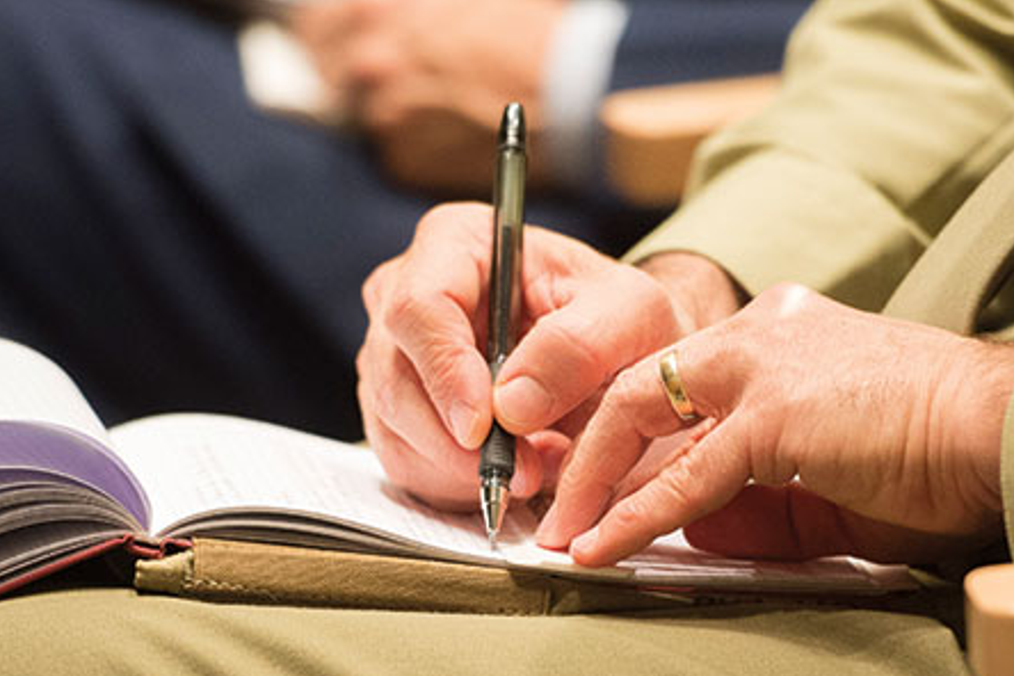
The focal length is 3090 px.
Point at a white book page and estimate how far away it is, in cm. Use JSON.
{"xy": [393, 512], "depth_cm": 96.5}
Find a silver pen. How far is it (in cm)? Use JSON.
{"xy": [505, 304], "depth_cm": 97.5}
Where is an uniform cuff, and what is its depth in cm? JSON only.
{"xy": [793, 229], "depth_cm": 104.6}
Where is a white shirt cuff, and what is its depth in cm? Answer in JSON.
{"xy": [578, 85], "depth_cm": 130.2}
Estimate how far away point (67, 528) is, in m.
0.94
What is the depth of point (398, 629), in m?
0.92
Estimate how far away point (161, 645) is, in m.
0.90
